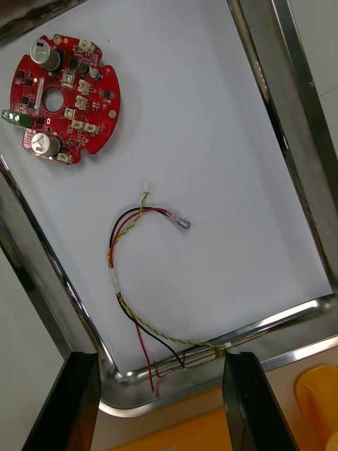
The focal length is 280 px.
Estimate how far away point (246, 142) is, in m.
0.224
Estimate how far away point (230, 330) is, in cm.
25.8
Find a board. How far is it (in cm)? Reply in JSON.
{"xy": [64, 99], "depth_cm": 21.1}
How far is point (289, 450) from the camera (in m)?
0.066
